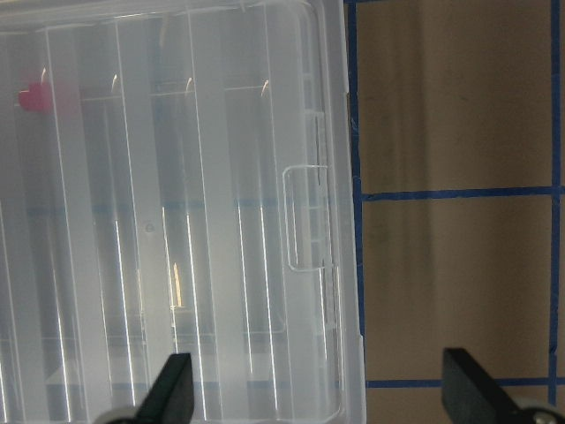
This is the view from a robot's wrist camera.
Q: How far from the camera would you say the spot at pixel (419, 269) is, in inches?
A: 20.3in
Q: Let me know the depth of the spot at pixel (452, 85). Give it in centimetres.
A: 49.3cm
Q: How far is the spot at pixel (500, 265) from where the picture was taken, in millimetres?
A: 508mm
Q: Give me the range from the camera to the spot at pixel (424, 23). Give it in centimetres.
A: 48.9cm
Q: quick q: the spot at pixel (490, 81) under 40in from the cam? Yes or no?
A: yes
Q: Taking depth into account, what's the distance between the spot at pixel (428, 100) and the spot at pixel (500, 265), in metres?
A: 0.222m
